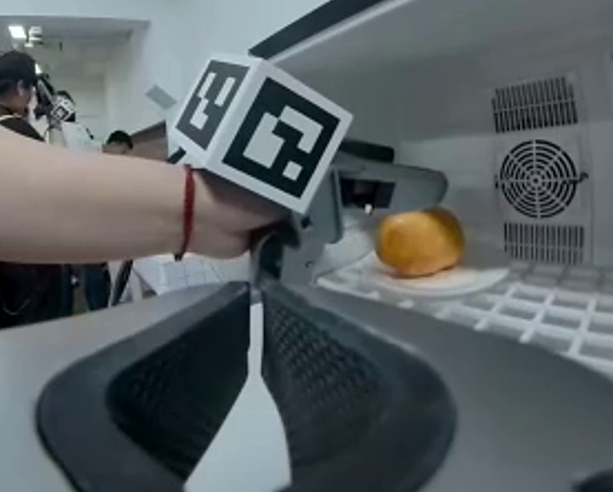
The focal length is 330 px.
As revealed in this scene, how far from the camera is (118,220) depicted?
0.557 feet

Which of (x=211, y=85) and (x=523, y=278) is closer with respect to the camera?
(x=211, y=85)

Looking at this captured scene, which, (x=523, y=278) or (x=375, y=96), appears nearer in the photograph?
(x=523, y=278)

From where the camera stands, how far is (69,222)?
15.8cm

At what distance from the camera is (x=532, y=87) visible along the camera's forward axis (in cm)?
30.2

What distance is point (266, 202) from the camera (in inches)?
7.94

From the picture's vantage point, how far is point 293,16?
111.7 centimetres

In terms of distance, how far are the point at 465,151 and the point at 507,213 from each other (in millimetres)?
87

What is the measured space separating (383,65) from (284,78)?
208mm

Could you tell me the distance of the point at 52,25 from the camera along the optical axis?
1.63 meters

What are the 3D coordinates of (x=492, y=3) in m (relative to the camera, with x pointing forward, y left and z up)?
(0.169, -0.129, 0.143)

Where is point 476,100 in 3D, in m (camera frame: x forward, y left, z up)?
(0.352, -0.204, 0.153)

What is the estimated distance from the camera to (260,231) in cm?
22.7

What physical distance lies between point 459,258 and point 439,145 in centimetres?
14.9

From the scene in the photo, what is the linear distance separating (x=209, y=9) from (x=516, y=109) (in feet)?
6.45

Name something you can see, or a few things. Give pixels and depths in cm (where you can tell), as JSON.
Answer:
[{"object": "wire shelf", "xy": [598, 322]}, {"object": "orange", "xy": [423, 242], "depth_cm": 32.7}]

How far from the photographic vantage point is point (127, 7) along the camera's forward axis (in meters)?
1.79

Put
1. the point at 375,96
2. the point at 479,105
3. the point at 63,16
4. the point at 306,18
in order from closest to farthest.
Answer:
the point at 306,18
the point at 479,105
the point at 375,96
the point at 63,16
